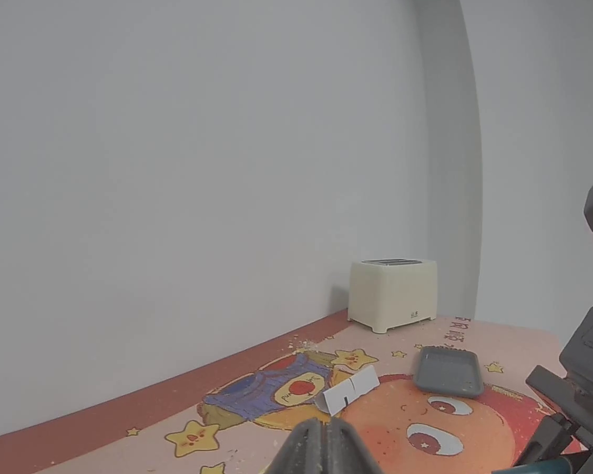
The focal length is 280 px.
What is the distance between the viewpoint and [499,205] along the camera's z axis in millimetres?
1139

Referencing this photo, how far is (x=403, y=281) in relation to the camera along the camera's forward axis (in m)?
0.611

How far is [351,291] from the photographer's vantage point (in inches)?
26.62

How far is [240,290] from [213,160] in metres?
0.245

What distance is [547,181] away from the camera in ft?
3.286

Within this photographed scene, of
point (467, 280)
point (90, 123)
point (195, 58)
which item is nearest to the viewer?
point (90, 123)

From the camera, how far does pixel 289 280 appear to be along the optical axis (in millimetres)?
619

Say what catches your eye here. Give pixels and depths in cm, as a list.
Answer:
- grey plate (447,372): 37.9 cm

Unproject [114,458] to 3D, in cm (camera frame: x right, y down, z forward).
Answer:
(-20.5, 22.8, 20.2)

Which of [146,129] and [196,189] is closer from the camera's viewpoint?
[146,129]

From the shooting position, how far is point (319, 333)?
1.975ft

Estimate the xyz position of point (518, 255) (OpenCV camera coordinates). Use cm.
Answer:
(107.6, 5.0, 108.6)

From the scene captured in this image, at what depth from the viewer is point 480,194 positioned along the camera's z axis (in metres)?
1.220

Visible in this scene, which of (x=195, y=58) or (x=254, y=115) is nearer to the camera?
(x=195, y=58)

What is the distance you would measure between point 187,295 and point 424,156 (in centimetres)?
147.9

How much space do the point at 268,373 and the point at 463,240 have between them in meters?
1.375

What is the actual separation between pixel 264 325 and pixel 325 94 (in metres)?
0.621

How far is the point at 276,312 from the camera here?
0.586 metres
